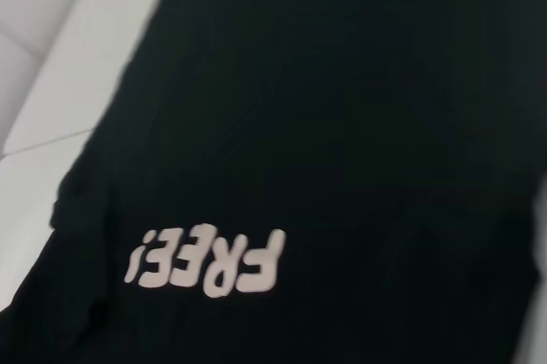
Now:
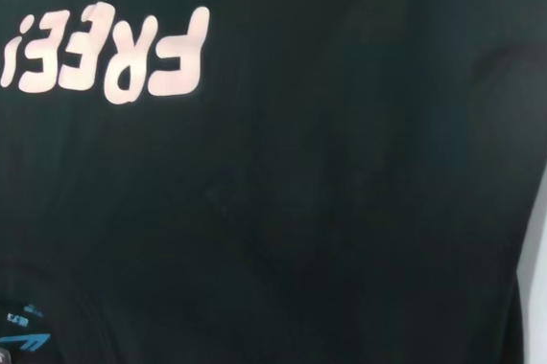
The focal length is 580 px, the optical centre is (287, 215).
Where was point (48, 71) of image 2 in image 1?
[162, 272]
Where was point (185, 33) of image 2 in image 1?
[265, 247]
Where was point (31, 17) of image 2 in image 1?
[152, 232]
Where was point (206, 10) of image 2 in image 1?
[282, 231]
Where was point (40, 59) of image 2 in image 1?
[157, 263]
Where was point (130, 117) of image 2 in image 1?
[222, 306]
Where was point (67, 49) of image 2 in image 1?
[178, 256]
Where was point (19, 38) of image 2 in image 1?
[143, 247]
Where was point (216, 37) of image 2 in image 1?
[288, 251]
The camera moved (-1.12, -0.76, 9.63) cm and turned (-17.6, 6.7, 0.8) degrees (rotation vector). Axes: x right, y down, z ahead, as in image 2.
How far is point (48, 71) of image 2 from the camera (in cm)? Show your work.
Match in image 1: (162, 272)
Lens distortion: small
Corrected for the turn = (162, 272) rotated by (17.6, -6.7, -0.8) degrees = (85, 93)
Disparity in x = 85 - 48 = 37 px
Pixels from centre = 85 - 287 = -202 px
Depth = (focal length * move right - pixels from centre * move ahead) / disparity = (580 * (-1.12) - (-202) * 9.63) / 37 = (-649.6 - (-1945.26)) / 37 = 1295.66 / 37 = 35.0 cm
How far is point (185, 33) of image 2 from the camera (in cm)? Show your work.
Match in image 1: (265, 247)
Lens distortion: small
Corrected for the turn = (265, 247) rotated by (17.6, -6.7, -0.8) degrees = (193, 66)
Disparity in y = 66 - 33 = 33 px
Pixels from centre = 66 - 215 = -149 px
Depth = (focal length * move down - pixels from centre * move ahead) / disparity = (580 * (-0.76) - (-149) * 9.63) / 33 = (-440.8 - (-1434.87)) / 33 = 994.07 / 33 = 30.1 cm
